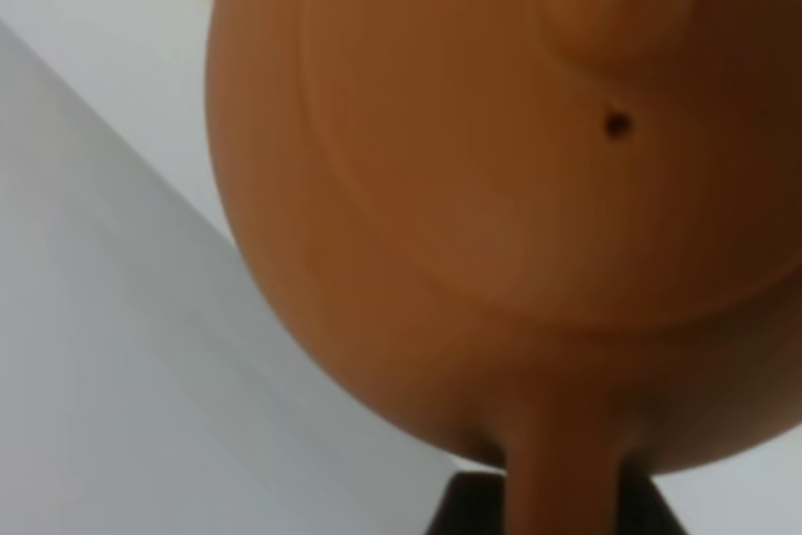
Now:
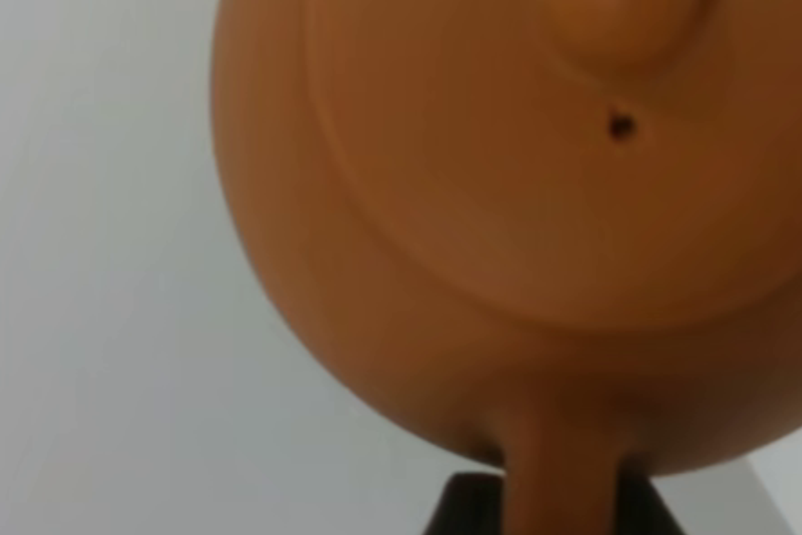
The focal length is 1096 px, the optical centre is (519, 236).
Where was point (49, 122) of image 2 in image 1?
out of view
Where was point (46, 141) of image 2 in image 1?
out of view
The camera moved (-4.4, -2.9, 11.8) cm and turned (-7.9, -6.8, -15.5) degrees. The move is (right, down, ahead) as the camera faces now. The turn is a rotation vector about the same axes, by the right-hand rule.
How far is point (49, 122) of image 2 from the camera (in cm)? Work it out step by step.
In image 1: out of view, so can't triangulate
Depth by eye: about 34.6 cm
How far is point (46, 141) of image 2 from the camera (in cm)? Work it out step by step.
In image 1: out of view, so can't triangulate
Depth by eye: about 34.7 cm
